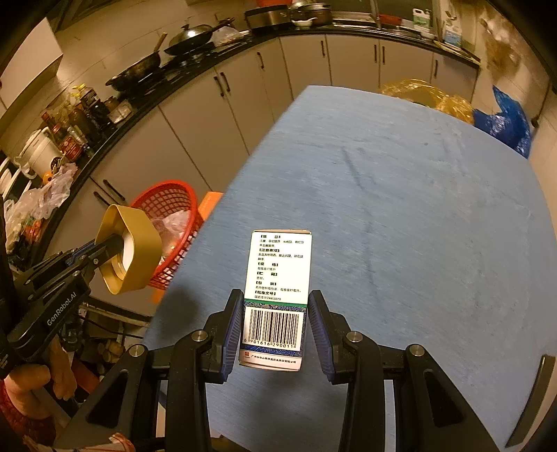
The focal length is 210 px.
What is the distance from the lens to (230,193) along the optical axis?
31.1 centimetres

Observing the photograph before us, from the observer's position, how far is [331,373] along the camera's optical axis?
6.2 centimetres

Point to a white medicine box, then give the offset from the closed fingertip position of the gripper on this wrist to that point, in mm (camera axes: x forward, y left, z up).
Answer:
(279,271), offset (-16, -2, 19)

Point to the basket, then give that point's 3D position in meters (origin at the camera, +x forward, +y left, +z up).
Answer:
[167,202], at (0.398, 0.220, 0.078)

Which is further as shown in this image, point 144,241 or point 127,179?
point 127,179

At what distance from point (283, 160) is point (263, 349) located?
0.291 metres

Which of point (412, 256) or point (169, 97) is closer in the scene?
point (412, 256)

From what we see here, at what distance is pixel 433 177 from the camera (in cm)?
25.6

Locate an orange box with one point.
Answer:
[207,205]

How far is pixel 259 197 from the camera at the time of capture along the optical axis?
29.8cm

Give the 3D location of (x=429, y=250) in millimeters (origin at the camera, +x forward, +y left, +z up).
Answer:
(211, -191, -14)

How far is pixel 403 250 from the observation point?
22.0 cm

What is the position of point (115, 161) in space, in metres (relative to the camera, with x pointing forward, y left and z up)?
(0.582, 0.580, 0.285)

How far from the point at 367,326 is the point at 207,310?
0.179 meters

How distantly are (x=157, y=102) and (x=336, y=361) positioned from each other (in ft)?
3.104

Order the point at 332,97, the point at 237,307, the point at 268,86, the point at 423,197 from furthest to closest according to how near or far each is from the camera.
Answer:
1. the point at 268,86
2. the point at 332,97
3. the point at 423,197
4. the point at 237,307

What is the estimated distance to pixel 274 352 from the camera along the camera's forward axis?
0.330 feet

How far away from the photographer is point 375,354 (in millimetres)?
61

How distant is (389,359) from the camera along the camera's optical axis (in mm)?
62

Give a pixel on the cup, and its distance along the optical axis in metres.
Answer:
(136,243), 0.130 metres

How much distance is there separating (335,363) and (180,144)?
100.9 cm
